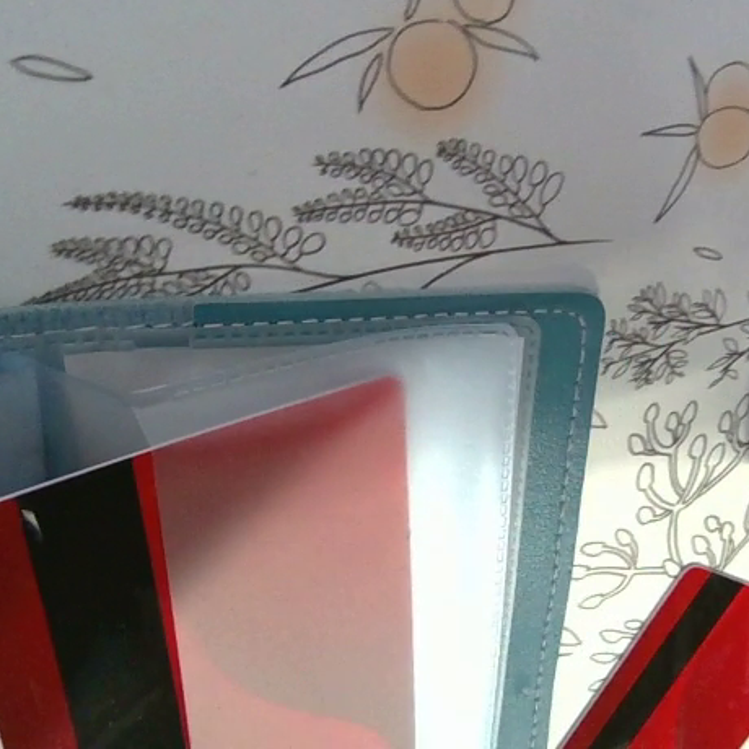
Q1. For a grab at the centre of this view, which way would the grab be too far relative to the red credit card seen at (689,692), left or right?
[a] left
[b] right
A1. a

Q2. If the left and right halves of the photo were swapped, would the red credit card seen at (689,692) end up in the left half?
[a] no
[b] yes
A2. b

